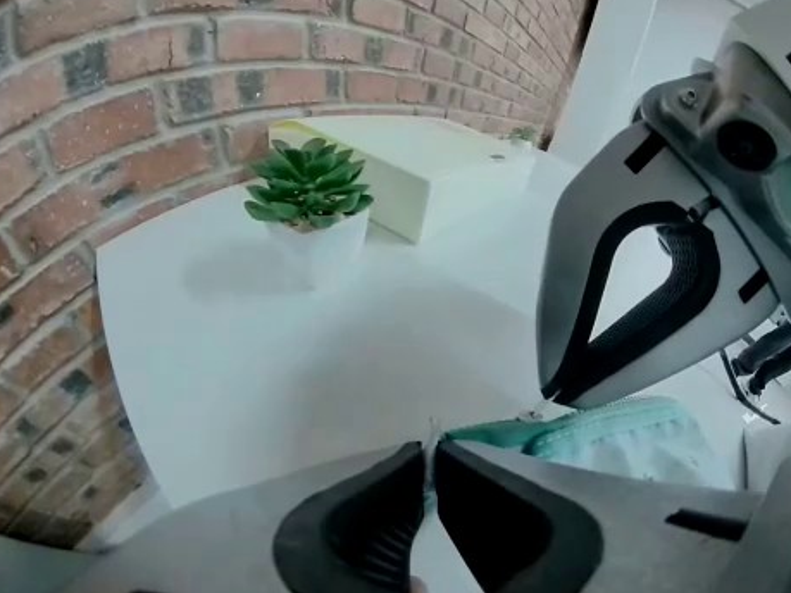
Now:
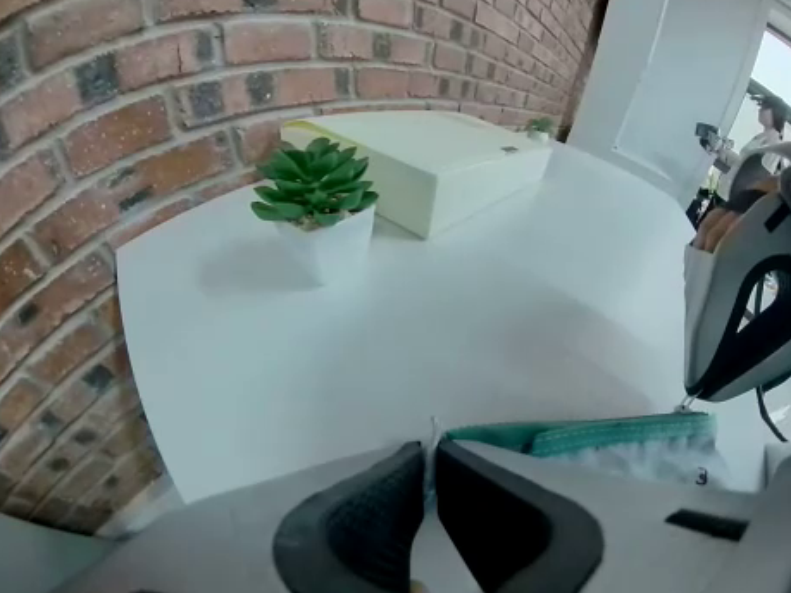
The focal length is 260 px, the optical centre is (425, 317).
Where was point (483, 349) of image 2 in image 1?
[478, 352]
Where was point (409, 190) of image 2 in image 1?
[400, 194]
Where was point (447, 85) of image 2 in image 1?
[434, 91]
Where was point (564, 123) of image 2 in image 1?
[546, 132]
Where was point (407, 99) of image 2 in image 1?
[395, 103]
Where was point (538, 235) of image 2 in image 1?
[525, 241]
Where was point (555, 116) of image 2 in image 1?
[538, 125]
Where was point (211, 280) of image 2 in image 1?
[196, 282]
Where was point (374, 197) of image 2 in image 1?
[369, 200]
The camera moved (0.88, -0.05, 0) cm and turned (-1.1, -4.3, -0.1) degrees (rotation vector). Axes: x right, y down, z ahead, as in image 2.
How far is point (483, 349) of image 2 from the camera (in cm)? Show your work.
Same point in image 1: (478, 352)
Lens distortion: small
Without the rotation = (478, 352) rotated by (1.1, 4.3, 0.1) degrees = (498, 348)
Disparity in x = 498 − 483 = 15 px
Pixels from centre = 498 − 425 = 73 px
Depth = (focal length × move right − pixels from centre × move ahead) ÷ disparity = (260 × 0.88 − 73 × 0) ÷ 15 = (228.8 − 0) ÷ 15 = 228.8 ÷ 15 = 15.3 cm
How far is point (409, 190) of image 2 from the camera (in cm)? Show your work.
Same point in image 1: (400, 194)
Lens distortion: small
Without the rotation = (400, 194) rotated by (1.1, 4.3, 0.1) degrees = (420, 188)
Disparity in x = 420 − 409 = 11 px
Pixels from centre = 420 − 425 = -5 px
Depth = (focal length × move right − pixels from centre × move ahead) ÷ disparity = (260 × 0.88 − (-5) × 0) ÷ 11 = (228.8 − 0) ÷ 11 = 228.8 ÷ 11 = 20.8 cm
